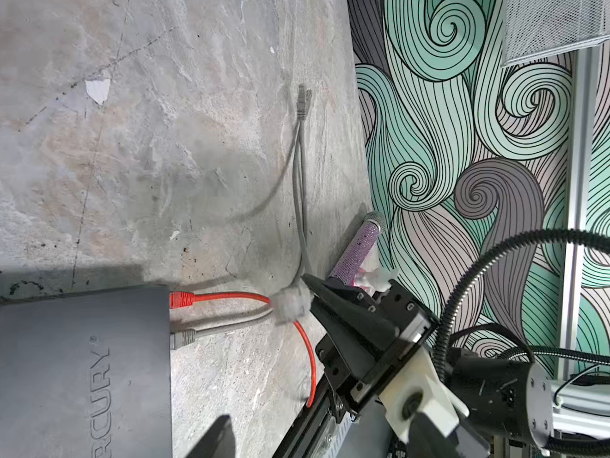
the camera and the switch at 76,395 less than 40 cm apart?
yes

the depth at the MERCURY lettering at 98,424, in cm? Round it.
around 20 cm

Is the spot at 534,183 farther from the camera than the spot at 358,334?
yes

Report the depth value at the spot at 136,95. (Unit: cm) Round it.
around 26 cm

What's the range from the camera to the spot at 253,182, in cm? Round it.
around 38 cm

